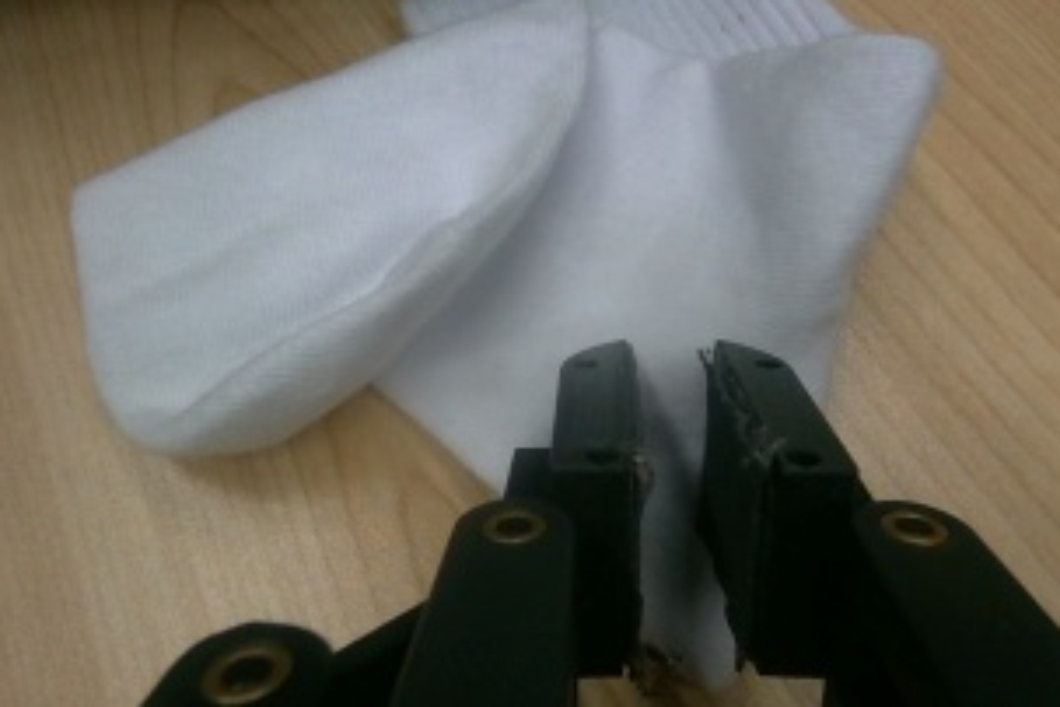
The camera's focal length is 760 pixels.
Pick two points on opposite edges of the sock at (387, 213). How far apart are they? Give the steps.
Real span: about 7.6 cm
Endpoints: (93, 353), (568, 129)
Apparent span = sqrt((568 - 93)^2 + (353 - 129)^2) = 525 px
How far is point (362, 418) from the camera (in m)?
0.117
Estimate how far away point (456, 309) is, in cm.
10.5
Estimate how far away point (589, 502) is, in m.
0.073
